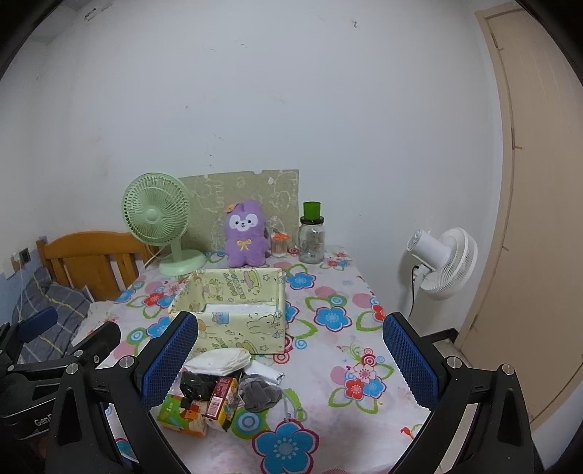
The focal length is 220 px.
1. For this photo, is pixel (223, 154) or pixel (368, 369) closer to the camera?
pixel (368, 369)
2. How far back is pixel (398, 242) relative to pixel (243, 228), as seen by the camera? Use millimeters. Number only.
169
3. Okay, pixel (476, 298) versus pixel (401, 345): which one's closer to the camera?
pixel (401, 345)
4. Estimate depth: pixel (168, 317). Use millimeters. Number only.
450
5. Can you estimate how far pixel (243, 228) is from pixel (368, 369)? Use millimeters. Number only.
524
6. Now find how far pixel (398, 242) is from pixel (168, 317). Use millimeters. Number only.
852
